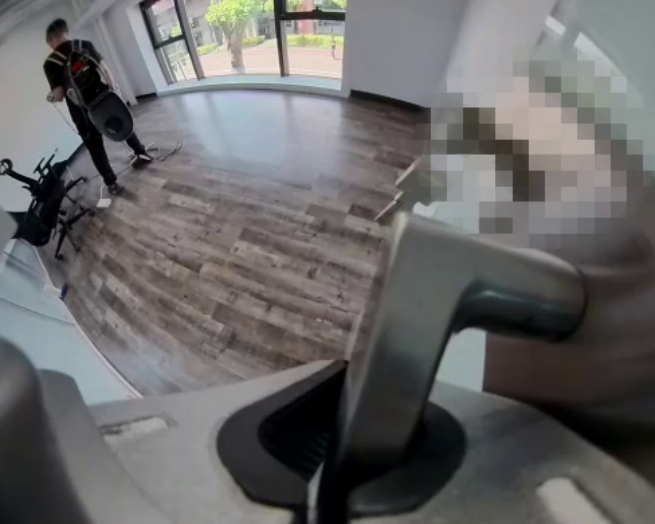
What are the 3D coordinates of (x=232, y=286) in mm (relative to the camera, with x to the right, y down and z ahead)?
(-543, 142, 1116)

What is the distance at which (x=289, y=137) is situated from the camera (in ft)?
5.487

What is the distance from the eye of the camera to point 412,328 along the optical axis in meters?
0.058

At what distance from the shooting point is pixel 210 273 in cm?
115.0

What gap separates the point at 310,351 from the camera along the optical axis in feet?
3.190

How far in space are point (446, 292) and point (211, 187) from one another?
1.785 m

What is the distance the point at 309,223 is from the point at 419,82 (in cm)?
188.0

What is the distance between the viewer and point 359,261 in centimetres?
117.3

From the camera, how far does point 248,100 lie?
207.1 centimetres

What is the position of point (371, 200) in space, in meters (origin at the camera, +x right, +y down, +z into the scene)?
(0.301, -0.429, 1.355)

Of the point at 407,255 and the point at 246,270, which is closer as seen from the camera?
the point at 407,255

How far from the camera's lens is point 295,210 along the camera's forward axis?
133.0cm

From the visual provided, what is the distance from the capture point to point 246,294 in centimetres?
109.6

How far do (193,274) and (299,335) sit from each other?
0.754 m

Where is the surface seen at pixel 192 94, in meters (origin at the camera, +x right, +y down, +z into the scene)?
(-2.216, -2.611, 2.375)

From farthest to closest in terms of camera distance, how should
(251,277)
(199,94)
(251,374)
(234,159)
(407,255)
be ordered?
(199,94) → (234,159) → (251,277) → (251,374) → (407,255)

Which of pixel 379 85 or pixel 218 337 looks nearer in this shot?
pixel 218 337

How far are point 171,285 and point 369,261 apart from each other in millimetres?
1241

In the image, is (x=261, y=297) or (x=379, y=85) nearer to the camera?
(x=261, y=297)

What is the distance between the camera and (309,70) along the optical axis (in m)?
2.070

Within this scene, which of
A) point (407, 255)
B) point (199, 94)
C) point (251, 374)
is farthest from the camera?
point (199, 94)

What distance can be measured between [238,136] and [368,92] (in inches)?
59.52

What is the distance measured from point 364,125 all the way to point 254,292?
179.9 cm
